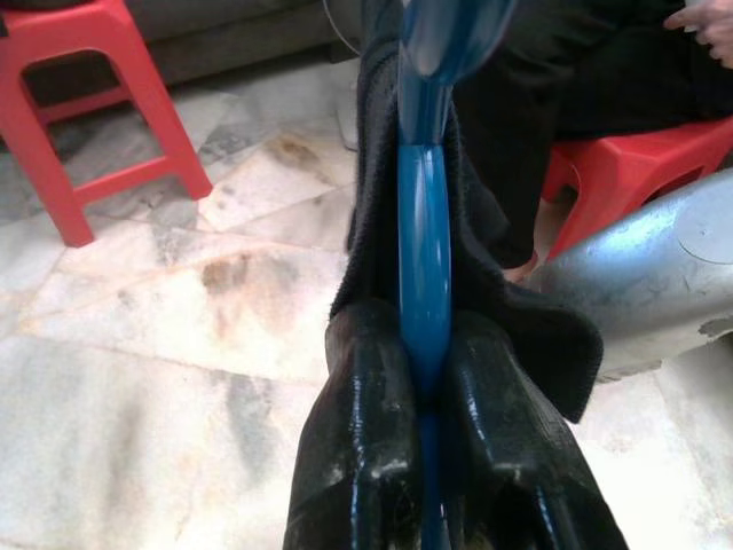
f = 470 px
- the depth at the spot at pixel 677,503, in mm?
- 736 millimeters.
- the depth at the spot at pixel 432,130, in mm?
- 76 millimeters.
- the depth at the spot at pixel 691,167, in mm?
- 640 millimeters.
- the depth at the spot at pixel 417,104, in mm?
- 72 millimeters.
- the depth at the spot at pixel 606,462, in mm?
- 773 millimeters.
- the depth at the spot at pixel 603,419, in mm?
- 820 millimeters.
